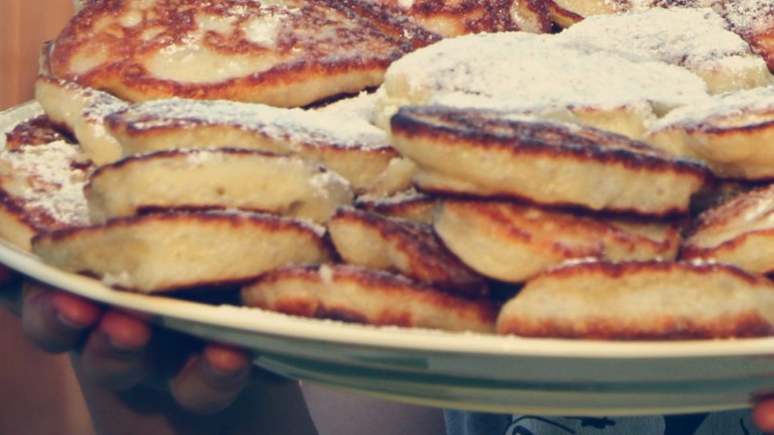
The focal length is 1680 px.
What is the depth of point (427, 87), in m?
0.392
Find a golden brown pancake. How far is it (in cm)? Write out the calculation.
Pixel: (220, 46)
Endpoints: (50, 43), (407, 46)
Size in the image = √((407 − 50)² + (46 − 43)²) = 357 px
True size ≈ 9.0 cm
Depth = focal length × true size / size in the image = 1680 × 9.0 / 357 = 42.4 cm
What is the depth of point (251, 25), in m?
0.434
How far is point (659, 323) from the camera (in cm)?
32.1
